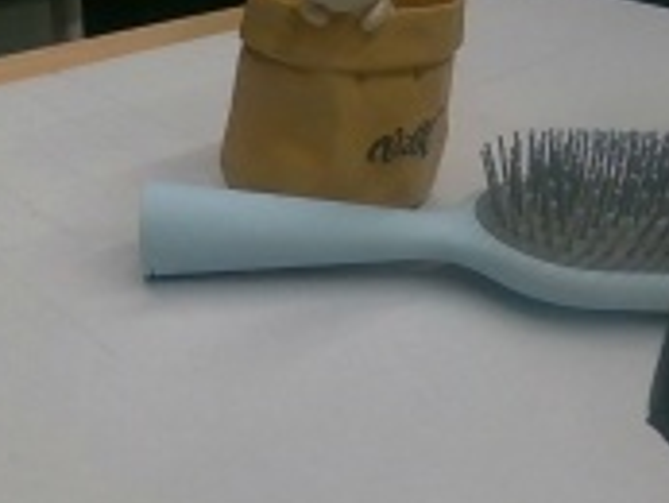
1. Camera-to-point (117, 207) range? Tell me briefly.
It's roughly 31 centimetres from the lens.
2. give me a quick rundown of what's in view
A light blue hairbrush with dark bristles lies across the view, its head running off the right edge. Behind its handle is a tan, sack-shaped object with a rolled rim and dark script lettering, cut off at the top. A dark piece, possibly part of the gripper, pokes in at the right edge.
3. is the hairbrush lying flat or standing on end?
lying flat
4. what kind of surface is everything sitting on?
a whitish tabletop with a wood-coloured edge
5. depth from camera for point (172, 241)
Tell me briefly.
The depth is 26 centimetres.
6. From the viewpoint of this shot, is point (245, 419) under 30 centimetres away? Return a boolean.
True
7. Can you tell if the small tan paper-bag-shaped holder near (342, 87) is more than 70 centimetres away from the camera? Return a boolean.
False
